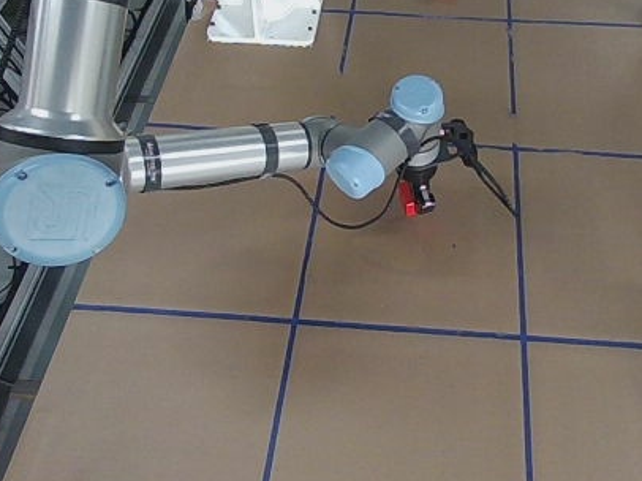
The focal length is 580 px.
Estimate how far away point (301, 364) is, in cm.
97.9
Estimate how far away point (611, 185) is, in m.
1.186
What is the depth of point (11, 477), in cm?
88.5
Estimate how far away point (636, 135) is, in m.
1.263
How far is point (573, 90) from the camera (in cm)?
133.3
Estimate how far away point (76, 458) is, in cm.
90.3
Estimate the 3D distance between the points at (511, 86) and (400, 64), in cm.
26.4
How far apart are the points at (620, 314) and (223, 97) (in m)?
0.938
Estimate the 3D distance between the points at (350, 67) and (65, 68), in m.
0.848
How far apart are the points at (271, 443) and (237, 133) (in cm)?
48.8
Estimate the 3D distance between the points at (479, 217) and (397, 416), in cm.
39.8
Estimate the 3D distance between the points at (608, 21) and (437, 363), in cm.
95.4
